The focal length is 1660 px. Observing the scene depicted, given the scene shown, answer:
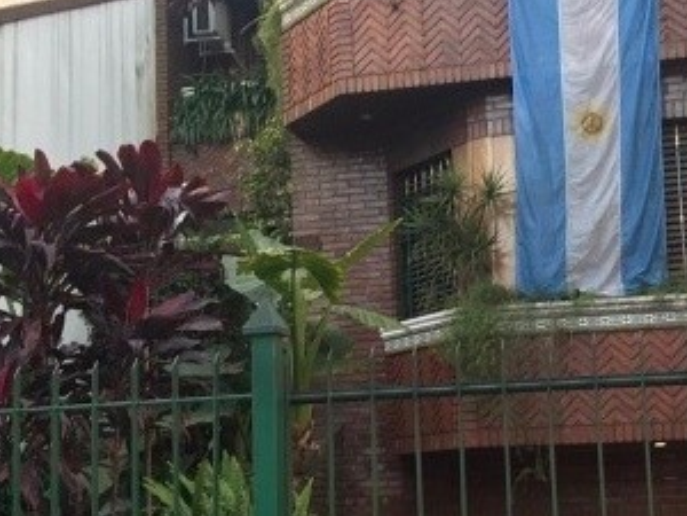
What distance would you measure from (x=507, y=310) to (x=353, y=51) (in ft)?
8.43

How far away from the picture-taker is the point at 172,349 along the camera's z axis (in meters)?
8.81

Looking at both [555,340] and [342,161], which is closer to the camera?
[555,340]

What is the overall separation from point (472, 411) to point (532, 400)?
65cm

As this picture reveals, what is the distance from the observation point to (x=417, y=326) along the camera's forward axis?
1295 centimetres

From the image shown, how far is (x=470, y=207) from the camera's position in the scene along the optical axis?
13.1 metres

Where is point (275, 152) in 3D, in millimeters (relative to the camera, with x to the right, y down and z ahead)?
(-618, -966, 15198)

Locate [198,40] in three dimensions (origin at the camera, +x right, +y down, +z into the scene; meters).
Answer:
(-1.46, -2.18, 16.60)

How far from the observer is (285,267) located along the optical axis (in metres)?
11.6

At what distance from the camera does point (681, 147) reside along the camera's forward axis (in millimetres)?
12792

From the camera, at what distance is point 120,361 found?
8.96 m

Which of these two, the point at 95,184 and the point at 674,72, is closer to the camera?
the point at 95,184

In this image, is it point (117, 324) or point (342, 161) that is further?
point (342, 161)

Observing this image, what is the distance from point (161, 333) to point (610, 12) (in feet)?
17.6

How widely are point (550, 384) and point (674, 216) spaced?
7.62m

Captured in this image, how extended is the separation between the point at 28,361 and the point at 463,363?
4406mm

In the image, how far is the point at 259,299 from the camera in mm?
5783

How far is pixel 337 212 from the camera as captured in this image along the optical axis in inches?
570

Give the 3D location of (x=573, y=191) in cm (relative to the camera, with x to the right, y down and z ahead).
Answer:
(176, -51, 1260)

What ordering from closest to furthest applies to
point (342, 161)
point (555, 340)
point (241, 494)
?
point (241, 494) → point (555, 340) → point (342, 161)

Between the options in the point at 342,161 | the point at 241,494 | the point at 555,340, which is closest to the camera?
the point at 241,494

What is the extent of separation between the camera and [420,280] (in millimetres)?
13921

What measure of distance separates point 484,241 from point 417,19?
1.87 meters
